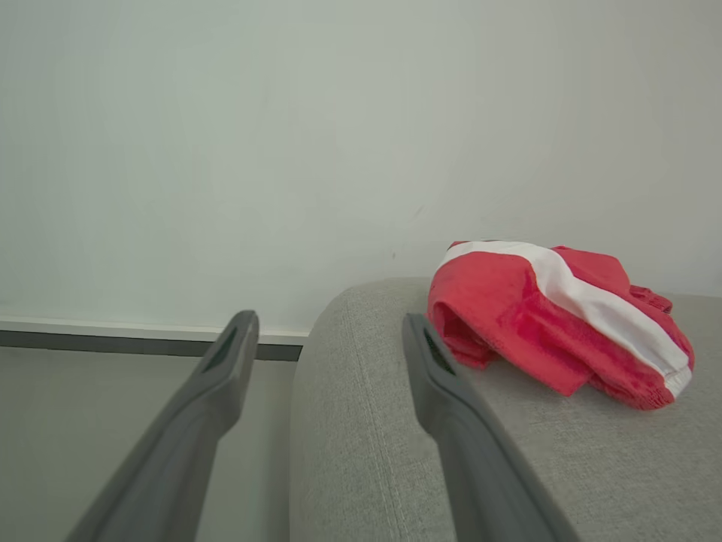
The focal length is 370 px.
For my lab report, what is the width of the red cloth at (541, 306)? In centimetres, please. Approx. 16.8 cm
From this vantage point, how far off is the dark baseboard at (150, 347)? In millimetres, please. Approx. 709 mm
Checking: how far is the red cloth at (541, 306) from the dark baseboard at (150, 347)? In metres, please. Approx. 0.683 m
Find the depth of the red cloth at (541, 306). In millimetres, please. Approx. 254 mm
